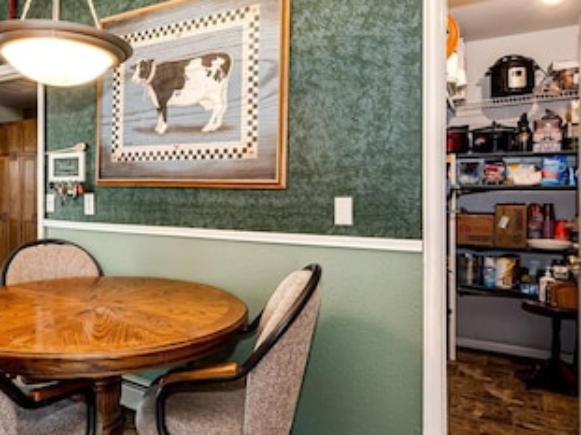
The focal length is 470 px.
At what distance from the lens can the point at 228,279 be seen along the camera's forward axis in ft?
7.80

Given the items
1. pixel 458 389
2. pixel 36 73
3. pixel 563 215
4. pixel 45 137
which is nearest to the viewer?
pixel 36 73

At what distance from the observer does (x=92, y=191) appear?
271 centimetres

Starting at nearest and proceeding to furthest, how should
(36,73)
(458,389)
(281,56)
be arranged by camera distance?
(36,73), (281,56), (458,389)

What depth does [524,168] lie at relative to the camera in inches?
153

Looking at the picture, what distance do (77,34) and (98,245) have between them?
1583 millimetres

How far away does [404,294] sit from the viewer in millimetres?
2082

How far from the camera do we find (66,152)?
2751mm

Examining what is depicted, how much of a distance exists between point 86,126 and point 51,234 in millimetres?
773

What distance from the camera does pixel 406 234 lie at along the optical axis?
2.06 metres

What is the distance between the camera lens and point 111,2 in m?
2.59

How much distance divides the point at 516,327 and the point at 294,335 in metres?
3.20

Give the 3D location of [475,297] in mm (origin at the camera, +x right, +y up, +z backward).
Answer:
(1408, -631, -4281)

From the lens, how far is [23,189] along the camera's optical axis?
4808 mm

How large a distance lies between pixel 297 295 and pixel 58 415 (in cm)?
86

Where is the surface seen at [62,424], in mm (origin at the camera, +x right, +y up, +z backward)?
(-708, -642, -1363)

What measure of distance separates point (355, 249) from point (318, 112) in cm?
62

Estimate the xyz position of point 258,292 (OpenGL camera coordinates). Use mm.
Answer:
(-179, -357, -2320)

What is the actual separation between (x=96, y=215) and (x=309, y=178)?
138 centimetres

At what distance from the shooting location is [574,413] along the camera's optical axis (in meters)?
3.14

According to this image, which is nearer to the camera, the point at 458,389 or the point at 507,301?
the point at 458,389

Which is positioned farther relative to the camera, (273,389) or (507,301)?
(507,301)

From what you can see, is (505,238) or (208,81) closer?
(208,81)
